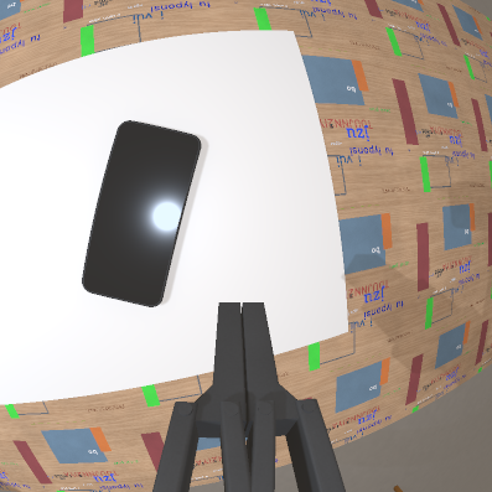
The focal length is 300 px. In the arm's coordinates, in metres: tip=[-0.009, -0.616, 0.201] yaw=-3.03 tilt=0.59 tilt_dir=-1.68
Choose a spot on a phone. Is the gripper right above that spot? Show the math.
Phone: at (139, 212)
Going straight down, the gripper lands at: (209, 270)
Gap right in the picture ≈ -0.057 m
Gap up in the picture ≈ 0.050 m
Picture right, in the arm's axes = (cos(yaw), sin(yaw)) = (cos(-3.03), sin(-3.03)) = (-0.994, -0.111)
Picture up, in the arm's axes = (-sin(yaw), cos(yaw)) = (0.111, -0.994)
Move = gap right · picture right + gap up · picture up = -0.057 · (-0.994, -0.111) + 0.050 · (0.111, -0.994) = (0.062, -0.043) m
Goal = tip + move = (-0.009, -0.616) + (0.062, -0.043) = (0.053, -0.659) m
Distance to move = √(0.062² + (-0.043)²) = 0.075 m
Lined up (within 0.02 m)? 0.075 ≥ 0.02, so no
